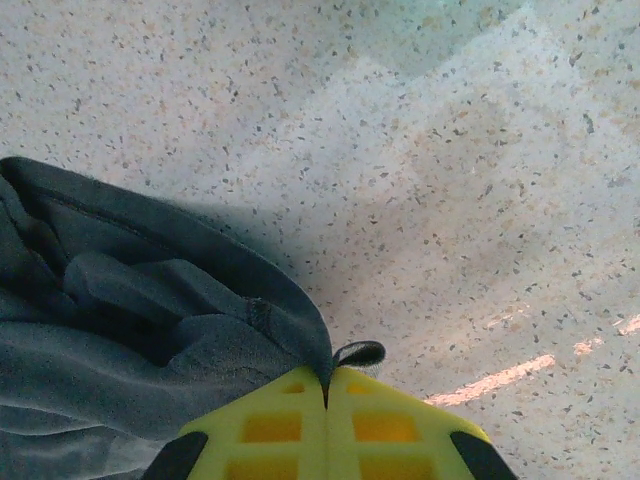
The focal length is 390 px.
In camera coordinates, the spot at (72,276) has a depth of 231mm.
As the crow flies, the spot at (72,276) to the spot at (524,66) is 256mm.
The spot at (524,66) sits 149mm from the camera.
